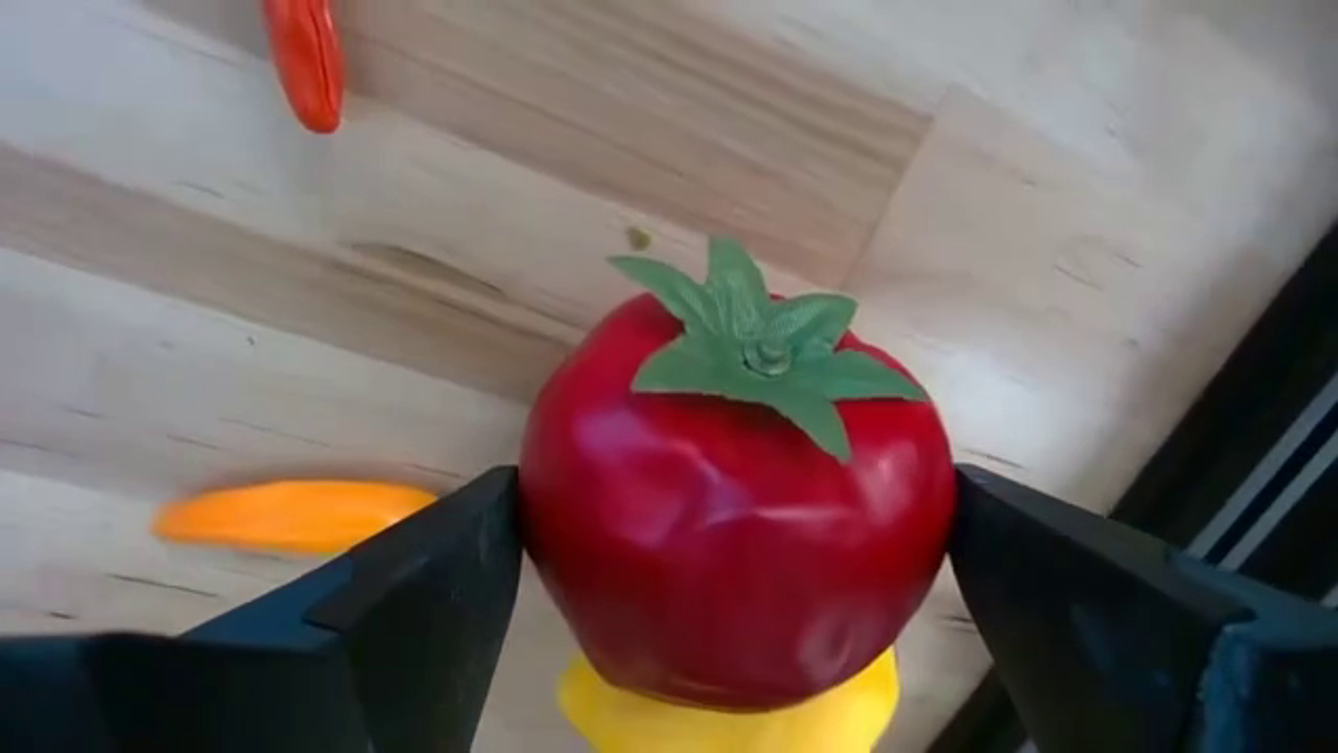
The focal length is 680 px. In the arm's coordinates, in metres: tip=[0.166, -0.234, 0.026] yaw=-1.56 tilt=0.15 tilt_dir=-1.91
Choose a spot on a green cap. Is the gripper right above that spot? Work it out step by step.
Green cap: at (753, 346)
Where the gripper would land: (746, 492)
Error right in the picture ≈ -0.001 m
Error up in the picture ≈ 0.026 m
Picture right, in the arm's axes = (cos(yaw), sin(yaw)) = (cos(-1.56), sin(-1.56)) = (0.011, -1.000)
Picture up, in the arm's axes = (-sin(yaw), cos(yaw)) = (1.000, 0.011)
Move = error right × picture right + error up × picture up = -0.001 × (0.011, -1.000) + 0.026 × (1.000, 0.011) = (0.026, 0.001) m
Target = tip + move = (0.166, -0.234) + (0.026, 0.001) = (0.192, -0.233) m
Distance to move = √(0.026² + 0.001²) = 0.026 m
Lined up (within 0.02 m)? 0.026 ≥ 0.02, so no
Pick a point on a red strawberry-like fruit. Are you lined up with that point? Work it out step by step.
Red strawberry-like fruit: at (736, 526)
Where the gripper would land: (746, 492)
Error right in the picture ≈ -0.007 m
Error up in the picture ≈ 0.009 m (as if seen from straight overhead; perspective puts the point's pixel below the landing spot)
Picture right, in the arm's axes = (cos(yaw), sin(yaw)) = (cos(-1.56), sin(-1.56)) = (0.011, -1.000)
Picture up, in the arm's axes = (-sin(yaw), cos(yaw)) = (1.000, 0.011)
Move = error right × picture right + error up × picture up = -0.007 × (0.011, -1.000) + 0.009 × (1.000, 0.011) = (0.009, 0.007) m
Target = tip + move = (0.166, -0.234) + (0.009, 0.007) = (0.175, -0.227) m
Distance to move = √(0.009² + 0.007²) = 0.011 m
Lined up (within 0.02 m)? 0.011 < 0.02, so yes
